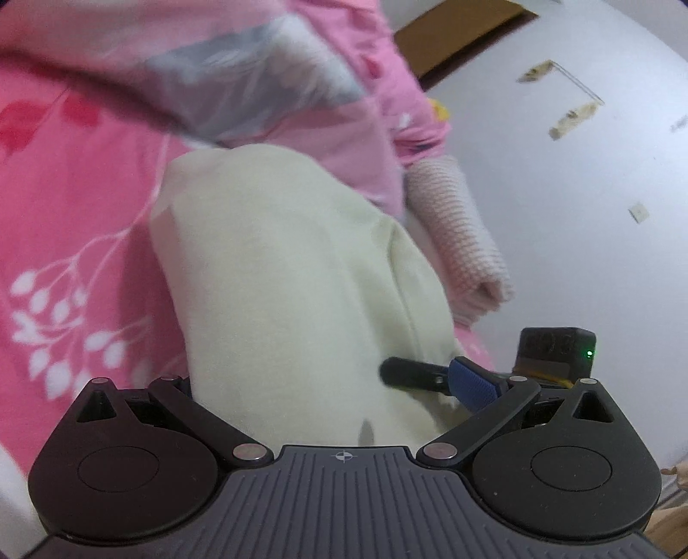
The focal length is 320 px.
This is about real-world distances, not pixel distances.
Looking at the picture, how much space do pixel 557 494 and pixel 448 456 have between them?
26mm

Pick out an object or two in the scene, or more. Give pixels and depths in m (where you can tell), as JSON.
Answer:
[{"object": "pink floral blanket", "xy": [72, 207], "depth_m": 0.147}, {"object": "folded cream garment", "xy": [279, 274]}]

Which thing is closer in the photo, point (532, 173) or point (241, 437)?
point (241, 437)

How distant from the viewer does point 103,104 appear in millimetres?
204

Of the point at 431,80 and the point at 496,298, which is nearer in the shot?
the point at 496,298

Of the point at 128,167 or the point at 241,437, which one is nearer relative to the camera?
the point at 241,437

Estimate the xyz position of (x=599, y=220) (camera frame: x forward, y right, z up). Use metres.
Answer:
(1.097, 1.137, 0.293)

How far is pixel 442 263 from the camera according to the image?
553 mm

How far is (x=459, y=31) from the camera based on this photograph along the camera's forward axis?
1544 mm

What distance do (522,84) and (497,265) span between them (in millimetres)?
1572

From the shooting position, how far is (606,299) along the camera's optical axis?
1.046 meters

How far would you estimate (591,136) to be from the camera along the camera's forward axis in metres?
1.131

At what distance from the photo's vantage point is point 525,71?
1.354 metres

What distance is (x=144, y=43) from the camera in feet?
0.595

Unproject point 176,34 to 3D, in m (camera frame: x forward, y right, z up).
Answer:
(0.193, -0.151, 0.226)

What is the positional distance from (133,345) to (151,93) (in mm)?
244

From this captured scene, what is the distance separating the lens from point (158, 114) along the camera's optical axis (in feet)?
0.856

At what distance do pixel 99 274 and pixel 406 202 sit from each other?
0.574m
